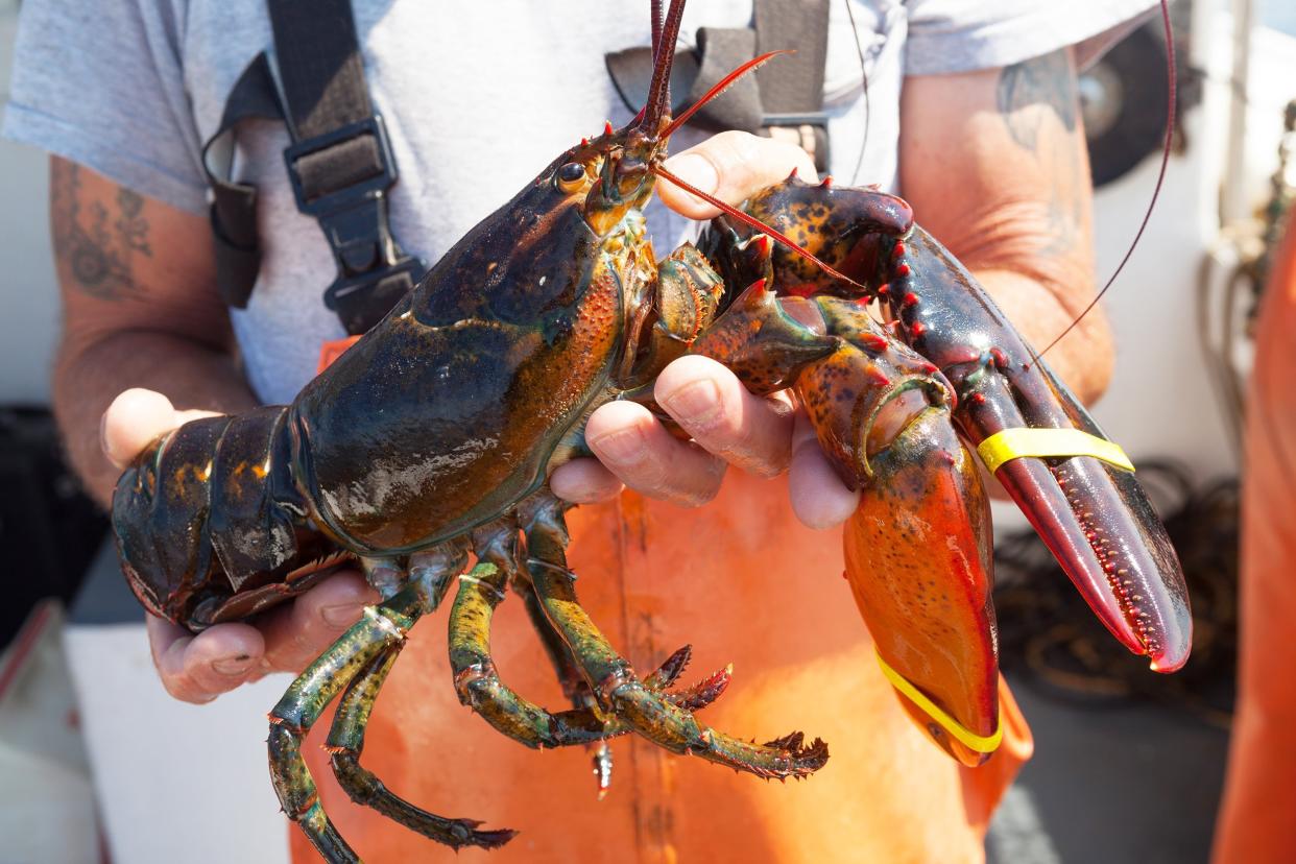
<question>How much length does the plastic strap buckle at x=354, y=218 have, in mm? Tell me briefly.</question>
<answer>The length of the plastic strap buckle at x=354, y=218 is about 73 millimetres.</answer>
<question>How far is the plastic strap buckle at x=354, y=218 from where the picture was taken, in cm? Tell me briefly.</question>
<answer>In camera coordinates, the plastic strap buckle at x=354, y=218 has a depth of 62.9 centimetres.</answer>
